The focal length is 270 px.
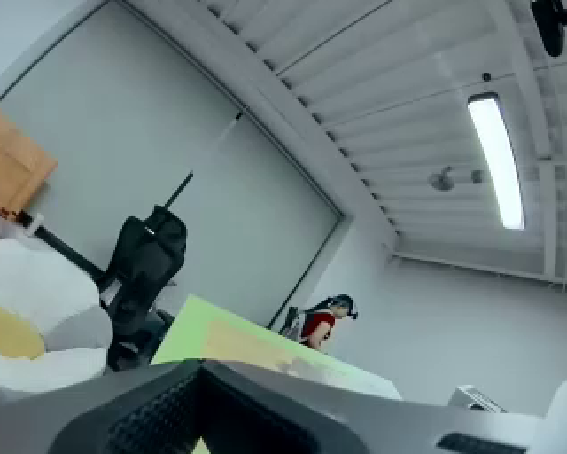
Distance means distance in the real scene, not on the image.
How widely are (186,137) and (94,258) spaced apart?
4.559 feet

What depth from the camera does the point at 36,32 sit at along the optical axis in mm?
1257

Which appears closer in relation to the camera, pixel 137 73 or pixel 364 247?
pixel 137 73

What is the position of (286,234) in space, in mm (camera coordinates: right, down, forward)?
(33, 88, 3037)

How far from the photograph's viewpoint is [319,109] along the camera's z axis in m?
2.752

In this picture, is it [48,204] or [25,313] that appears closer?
[25,313]

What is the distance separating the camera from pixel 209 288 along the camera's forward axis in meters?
2.506

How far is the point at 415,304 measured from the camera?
3299 mm

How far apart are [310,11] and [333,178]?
1703 mm

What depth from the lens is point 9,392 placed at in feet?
1.595

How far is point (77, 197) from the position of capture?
1.734 meters

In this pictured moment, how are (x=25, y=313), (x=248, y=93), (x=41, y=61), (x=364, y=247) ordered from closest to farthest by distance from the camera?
1. (x=25, y=313)
2. (x=41, y=61)
3. (x=248, y=93)
4. (x=364, y=247)

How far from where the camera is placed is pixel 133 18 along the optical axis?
1.923 m

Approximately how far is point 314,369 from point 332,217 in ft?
10.835

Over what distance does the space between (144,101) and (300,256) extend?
233.3 cm

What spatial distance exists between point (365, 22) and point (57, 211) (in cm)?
281.0

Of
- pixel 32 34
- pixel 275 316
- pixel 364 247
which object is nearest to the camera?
pixel 32 34

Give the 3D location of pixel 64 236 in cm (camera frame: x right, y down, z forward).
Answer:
(-174.4, 7.8, 168.1)

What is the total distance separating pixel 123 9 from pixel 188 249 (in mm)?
2480

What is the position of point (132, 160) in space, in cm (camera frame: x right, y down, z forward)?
(-127.1, -59.4, 200.6)

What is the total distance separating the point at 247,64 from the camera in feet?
7.741

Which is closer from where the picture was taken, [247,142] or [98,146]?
[98,146]

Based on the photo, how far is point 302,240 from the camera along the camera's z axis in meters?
3.181
